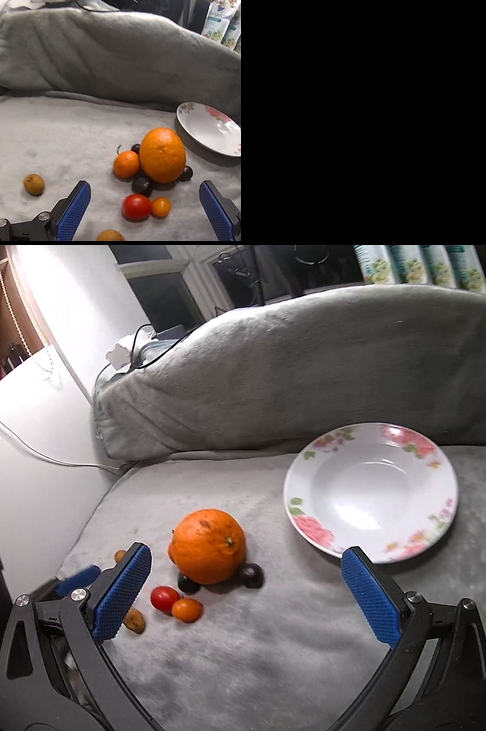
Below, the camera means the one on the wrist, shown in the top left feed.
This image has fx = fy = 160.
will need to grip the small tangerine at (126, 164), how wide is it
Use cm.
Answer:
Roughly 3 cm.
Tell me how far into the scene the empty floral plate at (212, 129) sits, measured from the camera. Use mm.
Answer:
Roughly 364 mm.
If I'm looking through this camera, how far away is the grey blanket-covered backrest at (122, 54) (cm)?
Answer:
Roughly 28 cm.
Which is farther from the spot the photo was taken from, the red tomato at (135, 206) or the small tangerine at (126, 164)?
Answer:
The small tangerine.
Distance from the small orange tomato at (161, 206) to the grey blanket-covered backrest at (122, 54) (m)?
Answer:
Roughly 0.26 m.
